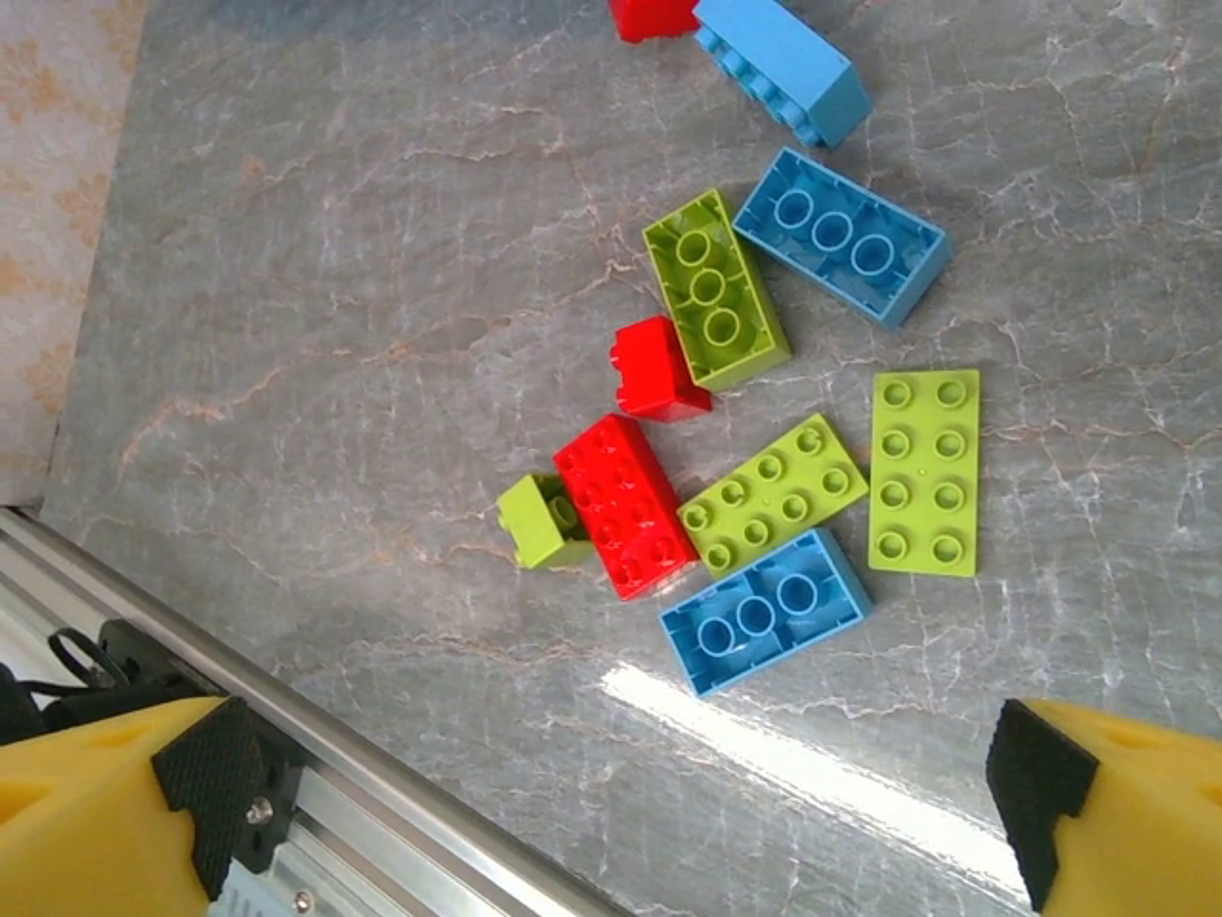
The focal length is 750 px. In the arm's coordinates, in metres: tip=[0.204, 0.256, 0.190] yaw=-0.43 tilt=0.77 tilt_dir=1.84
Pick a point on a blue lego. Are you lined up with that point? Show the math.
Blue lego: pixel (799, 593)
Spot straight below the gripper: (907, 611)
Offset right in the picture ≈ -0.031 m
Offset up in the picture ≈ 0.006 m
Picture right, in the arm's axes = (cos(yaw), sin(yaw)) = (cos(-0.43), sin(-0.43)) = (0.909, -0.417)
Picture up, in the arm's axes = (-sin(yaw), cos(yaw)) = (0.417, 0.909)
Move = offset right * picture right + offset up * picture up = -0.031 * (0.909, -0.417) + 0.006 * (0.417, 0.909) = (-0.026, 0.018) m
Goal = tip + move = (0.204, 0.256) + (-0.026, 0.018) = (0.178, 0.274) m
Length of the move = sqrt((-0.026)^2 + 0.018^2) = 0.032 m
Lined up (within 0.02 m)? 0.032 >= 0.02, so no
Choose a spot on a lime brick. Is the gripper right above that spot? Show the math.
Lime brick: pixel (927, 411)
Spot straight below the gripper: (907, 611)
Offset right in the picture ≈ 0.009 m
Offset up in the picture ≈ 0.064 m
Picture right, in the arm's axes = (cos(yaw), sin(yaw)) = (cos(-0.43), sin(-0.43)) = (0.909, -0.417)
Picture up, in the arm's axes = (-sin(yaw), cos(yaw)) = (0.417, 0.909)
Move = offset right * picture right + offset up * picture up = 0.009 * (0.909, -0.417) + 0.064 * (0.417, 0.909) = (0.035, 0.054) m
Goal = tip + move = (0.204, 0.256) + (0.035, 0.054) = (0.239, 0.310) m
Length of the move = sqrt(0.035^2 + 0.054^2) = 0.064 m
Lined up (within 0.02 m)? 0.064 >= 0.02, so no
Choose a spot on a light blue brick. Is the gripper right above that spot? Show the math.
Light blue brick: pixel (783, 65)
Spot straight below the gripper: (907, 611)
Offset right in the picture ≈ -0.024 m
Offset up in the picture ≈ 0.178 m
Picture right, in the arm's axes = (cos(yaw), sin(yaw)) = (cos(-0.43), sin(-0.43)) = (0.909, -0.417)
Picture up, in the arm's axes = (-sin(yaw), cos(yaw)) = (0.417, 0.909)
Move = offset right * picture right + offset up * picture up = -0.024 * (0.909, -0.417) + 0.178 * (0.417, 0.909) = (0.052, 0.172) m
Goal = tip + move = (0.204, 0.256) + (0.052, 0.172) = (0.256, 0.428) m
Length of the move = sqrt(0.052^2 + 0.172^2) = 0.180 m
Lined up (within 0.02 m)? 0.180 >= 0.02, so no
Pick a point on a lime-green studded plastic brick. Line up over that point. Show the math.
Lime-green studded plastic brick: pixel (804, 478)
Spot straight below the gripper: (907, 611)
Offset right in the picture ≈ -0.030 m
Offset up in the picture ≈ 0.044 m
Picture right, in the arm's axes = (cos(yaw), sin(yaw)) = (cos(-0.43), sin(-0.43)) = (0.909, -0.417)
Picture up, in the arm's axes = (-sin(yaw), cos(yaw)) = (0.417, 0.909)
Move = offset right * picture right + offset up * picture up = -0.030 * (0.909, -0.417) + 0.044 * (0.417, 0.909) = (-0.009, 0.053) m
Goal = tip + move = (0.204, 0.256) + (-0.009, 0.053) = (0.195, 0.309) m
Length of the move = sqrt((-0.009)^2 + 0.053^2) = 0.054 m
Lined up already (within 0.02 m)? 0.054 >= 0.02, so no
